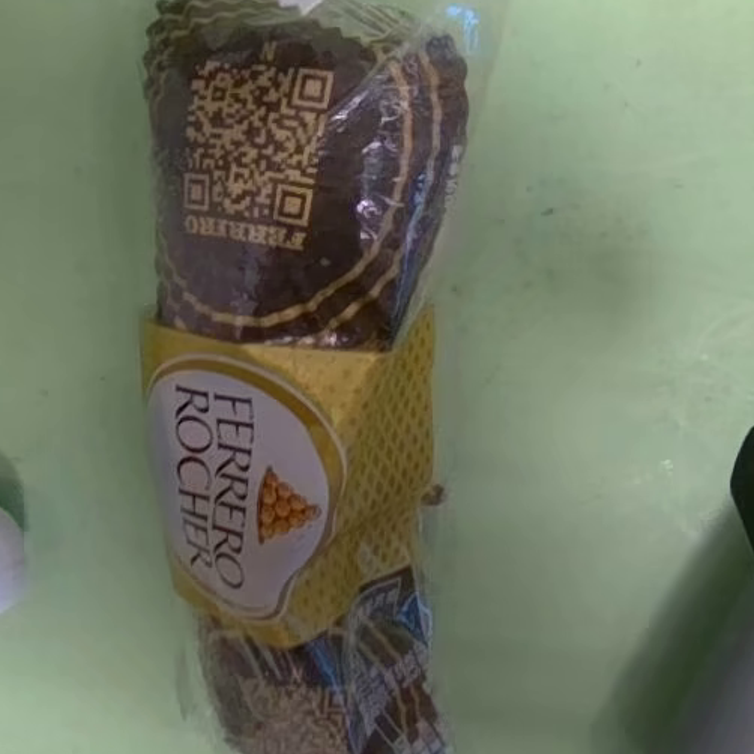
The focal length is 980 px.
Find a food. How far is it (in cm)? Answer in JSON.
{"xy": [307, 102], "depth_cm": 11.0}
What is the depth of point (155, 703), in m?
0.187
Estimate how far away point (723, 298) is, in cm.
14.7
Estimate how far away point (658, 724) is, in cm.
17.9
